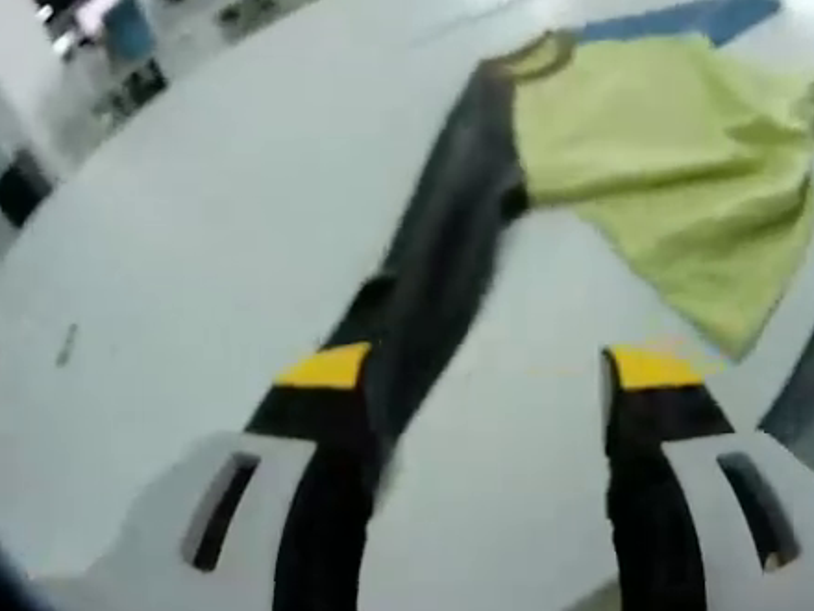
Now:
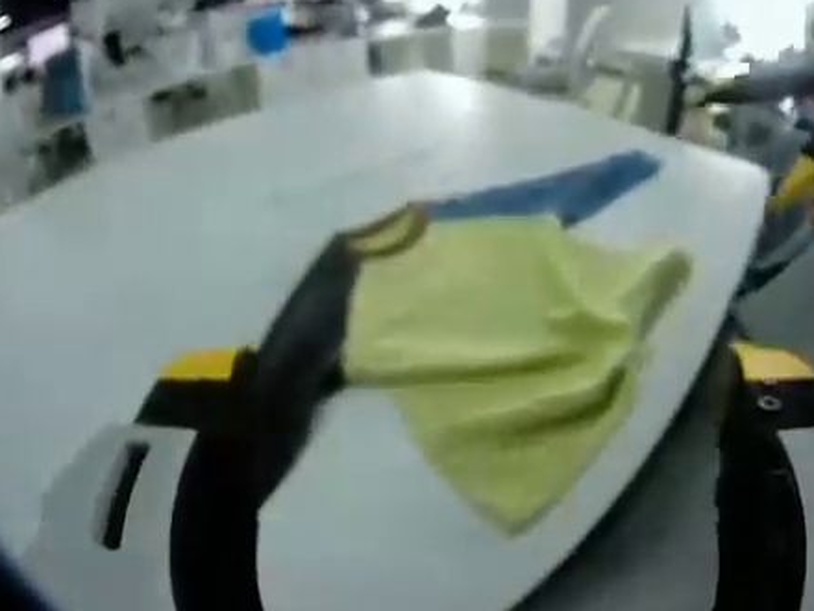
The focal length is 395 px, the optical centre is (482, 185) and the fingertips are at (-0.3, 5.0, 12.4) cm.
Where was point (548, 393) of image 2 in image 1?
[751, 195]
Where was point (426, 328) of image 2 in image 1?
[601, 143]
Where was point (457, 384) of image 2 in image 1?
[648, 194]
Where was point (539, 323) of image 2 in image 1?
[716, 130]
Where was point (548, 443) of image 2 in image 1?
[752, 249]
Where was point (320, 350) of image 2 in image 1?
[495, 176]
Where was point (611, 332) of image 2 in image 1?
[790, 139]
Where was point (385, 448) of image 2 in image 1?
[587, 270]
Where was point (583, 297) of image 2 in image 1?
[757, 104]
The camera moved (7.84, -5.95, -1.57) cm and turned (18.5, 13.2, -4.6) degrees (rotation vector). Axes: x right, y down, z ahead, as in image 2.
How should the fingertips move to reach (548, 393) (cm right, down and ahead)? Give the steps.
In image 1: (751, 195)
Lens distortion: too large to triangulate
Depth ≈ 27.6 cm
Right of the camera ≈ 5.2 cm
Down from the camera ≈ 16.3 cm
From the fingertips = (right, down, depth) − fingertips = (5.2, 16.3, 27.6) − (-0.3, 5.0, 12.4) = (5.5, 11.3, 15.2) cm
Is that point where the fingertips would close? no
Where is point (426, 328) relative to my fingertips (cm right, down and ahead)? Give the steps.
In image 1: (601, 143)
Lens distortion: too large to triangulate
Depth ≈ 34.9 cm
Right of the camera ≈ -5.3 cm
Down from the camera ≈ 13.4 cm
From the fingertips = (right, down, depth) − fingertips = (-5.3, 13.4, 34.9) − (-0.3, 5.0, 12.4) = (-5.0, 8.4, 22.5) cm
Is that point where the fingertips would close? no
